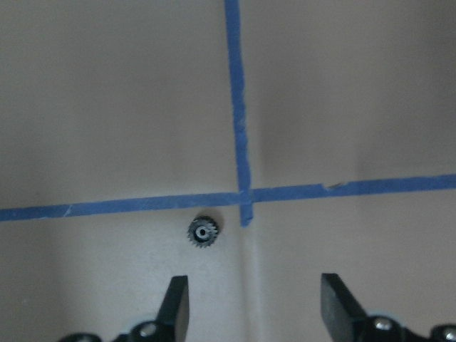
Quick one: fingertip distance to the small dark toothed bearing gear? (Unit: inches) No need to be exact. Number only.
4
